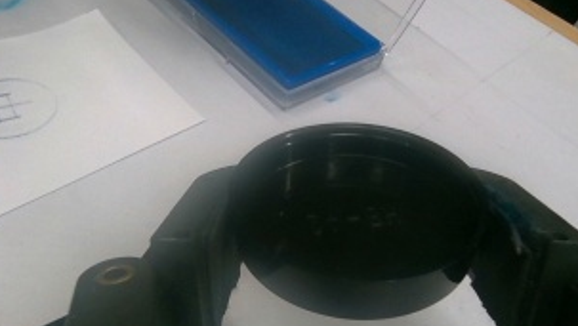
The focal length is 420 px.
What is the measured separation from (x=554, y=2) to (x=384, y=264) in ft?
5.832

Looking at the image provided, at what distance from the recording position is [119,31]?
0.812 ft

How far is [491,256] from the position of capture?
0.282ft

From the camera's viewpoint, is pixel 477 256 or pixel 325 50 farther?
pixel 325 50

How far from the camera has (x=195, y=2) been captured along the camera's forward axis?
25.7 centimetres

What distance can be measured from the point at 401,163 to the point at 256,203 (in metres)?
0.046

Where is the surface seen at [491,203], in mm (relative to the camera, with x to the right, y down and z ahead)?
(45, 9, 89)

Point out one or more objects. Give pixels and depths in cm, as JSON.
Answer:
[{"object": "round black cap", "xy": [355, 231], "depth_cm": 9.9}]

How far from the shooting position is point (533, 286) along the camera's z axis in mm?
72

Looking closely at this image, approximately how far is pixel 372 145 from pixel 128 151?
118 millimetres

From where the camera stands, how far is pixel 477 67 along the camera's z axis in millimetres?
304

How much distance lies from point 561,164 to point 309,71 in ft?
0.547

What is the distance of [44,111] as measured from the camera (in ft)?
0.650

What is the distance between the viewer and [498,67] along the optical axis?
310mm

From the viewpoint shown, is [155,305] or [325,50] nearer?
[155,305]

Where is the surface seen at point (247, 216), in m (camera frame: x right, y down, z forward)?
(-0.009, 0.012, 0.094)

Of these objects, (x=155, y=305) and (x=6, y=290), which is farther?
(x=6, y=290)

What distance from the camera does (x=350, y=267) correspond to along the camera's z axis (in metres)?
0.089
